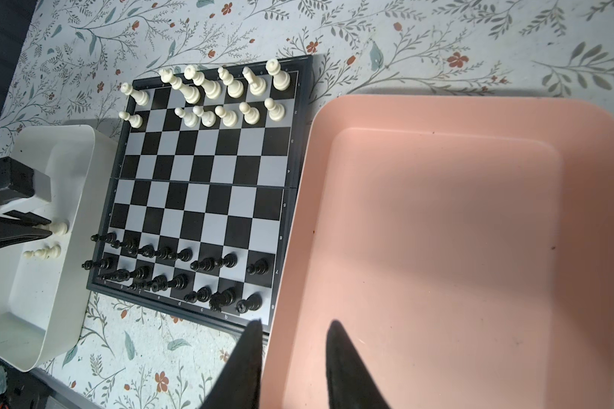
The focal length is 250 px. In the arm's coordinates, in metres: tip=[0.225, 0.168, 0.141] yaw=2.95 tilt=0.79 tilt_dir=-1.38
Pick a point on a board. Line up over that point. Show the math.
Board: at (203, 189)
Going straight down, the gripper lands at: (347, 293)
Offset right in the image ≈ -0.137 m
Offset up in the image ≈ 0.093 m
Image right, in the arm's axes = (cos(yaw), sin(yaw)) = (cos(2.95), sin(2.95)) = (-0.982, 0.190)
Image up, in the arm's axes = (-sin(yaw), cos(yaw)) = (-0.190, -0.982)
Move = offset right * image right + offset up * image up = -0.137 * (-0.982, 0.190) + 0.093 * (-0.190, -0.982) = (0.117, -0.117) m
Goal = tip + move = (0.225, 0.168) + (0.117, -0.117) = (0.342, 0.051) m
Length of the move = sqrt(0.117^2 + (-0.117)^2) = 0.165 m
Lined up before the move (within 0.02 m)? 0.165 >= 0.02, so no
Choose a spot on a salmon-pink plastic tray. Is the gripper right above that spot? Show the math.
Salmon-pink plastic tray: at (456, 235)
Going straight down, the gripper lands at: (347, 293)
Offset right in the image ≈ 0.086 m
Offset up in the image ≈ 0.041 m
Image right, in the arm's axes = (cos(yaw), sin(yaw)) = (cos(2.95), sin(2.95)) = (-0.982, 0.190)
Image up, in the arm's axes = (-sin(yaw), cos(yaw)) = (-0.190, -0.982)
Move = offset right * image right + offset up * image up = 0.086 * (-0.982, 0.190) + 0.041 * (-0.190, -0.982) = (-0.092, -0.024) m
Goal = tip + move = (0.225, 0.168) + (-0.092, -0.024) = (0.133, 0.144) m
Length of the move = sqrt((-0.092)^2 + (-0.024)^2) = 0.095 m
Lined up (within 0.02 m)? 0.095 >= 0.02, so no
